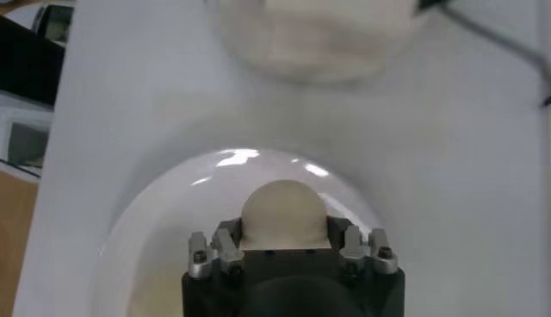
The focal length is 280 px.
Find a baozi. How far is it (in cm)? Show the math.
Position in the image: (283, 214)
Edge pixels: (241, 216), (327, 213)
Span in pixels = √((327 − 241)² + (216 − 213)²) = 86 px
True span ≈ 6.9 cm
Depth = focal length × true span ÷ span in pixels = 280 × 6.9 ÷ 86 = 22.5 cm
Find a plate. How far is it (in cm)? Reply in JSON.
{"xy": [145, 233], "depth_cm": 29.4}
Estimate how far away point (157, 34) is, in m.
0.341
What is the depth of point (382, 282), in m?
0.146
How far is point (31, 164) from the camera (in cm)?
86.9
